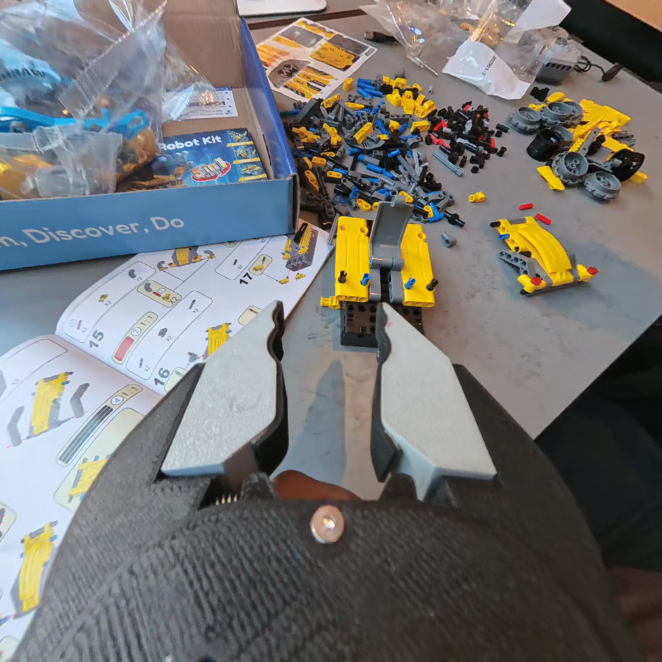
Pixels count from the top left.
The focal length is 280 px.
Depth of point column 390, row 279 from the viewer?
20.2 cm.
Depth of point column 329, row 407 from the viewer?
19.1 cm.
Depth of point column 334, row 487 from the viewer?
18.0 cm.
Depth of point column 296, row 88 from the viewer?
34.0 cm.
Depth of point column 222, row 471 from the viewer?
6.2 cm.
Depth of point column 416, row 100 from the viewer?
34.8 cm.
